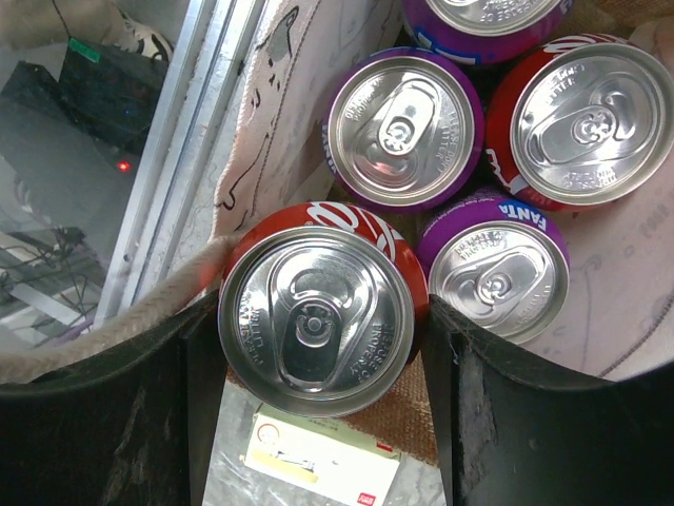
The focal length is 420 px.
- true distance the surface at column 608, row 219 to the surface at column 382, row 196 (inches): 4.5
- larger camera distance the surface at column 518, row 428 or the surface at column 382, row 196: surface at column 382, row 196
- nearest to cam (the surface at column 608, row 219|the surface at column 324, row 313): surface at column 324, row 313
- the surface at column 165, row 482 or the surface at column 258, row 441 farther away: surface at column 258, row 441
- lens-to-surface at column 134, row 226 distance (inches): 12.4
